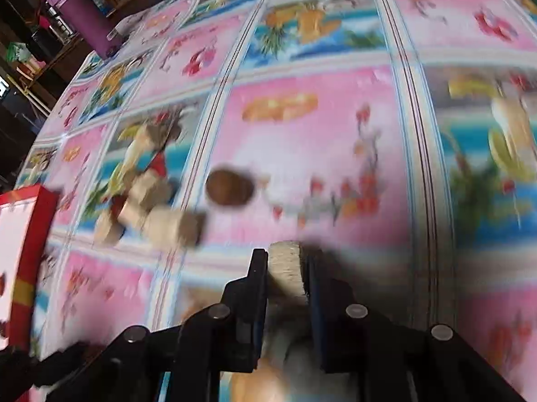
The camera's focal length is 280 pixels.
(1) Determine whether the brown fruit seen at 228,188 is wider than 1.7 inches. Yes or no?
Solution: no
